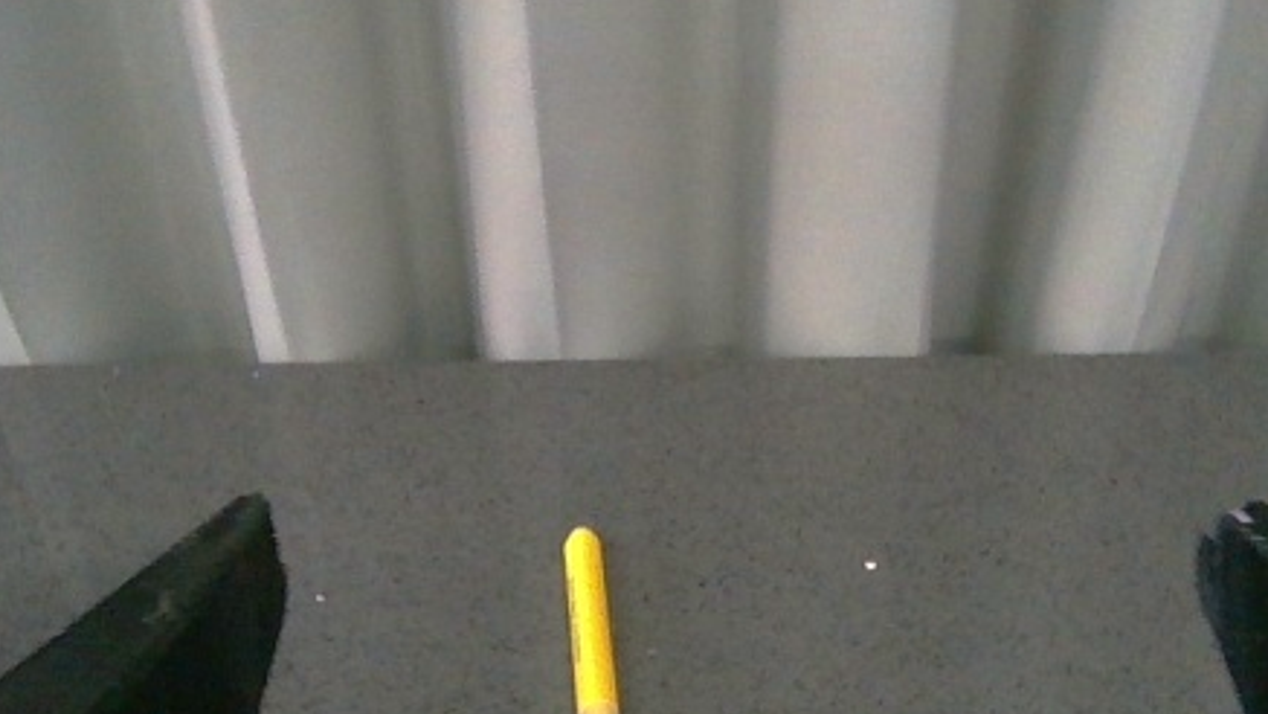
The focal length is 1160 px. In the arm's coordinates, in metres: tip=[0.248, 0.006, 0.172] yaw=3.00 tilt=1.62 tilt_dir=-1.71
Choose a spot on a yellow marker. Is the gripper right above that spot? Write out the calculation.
Yellow marker: at (596, 666)
Where the gripper would land: below the picture
Offset right in the picture ≈ -0.029 m
Offset up in the picture ≈ 0.248 m
Picture right, in the arm's axes = (cos(yaw), sin(yaw)) = (cos(3.00), sin(3.00)) = (-0.990, 0.141)
Picture up, in the arm's axes = (-sin(yaw), cos(yaw)) = (-0.141, -0.990)
Move = offset right * picture right + offset up * picture up = -0.029 * (-0.990, 0.141) + 0.248 * (-0.141, -0.990) = (-0.006, -0.250) m
Goal = tip + move = (0.248, 0.006) + (-0.006, -0.250) = (0.242, -0.244) m
Length of the move = sqrt((-0.006)^2 + (-0.250)^2) = 0.250 m
Lined up (within 0.02 m)? 0.250 >= 0.02, so no
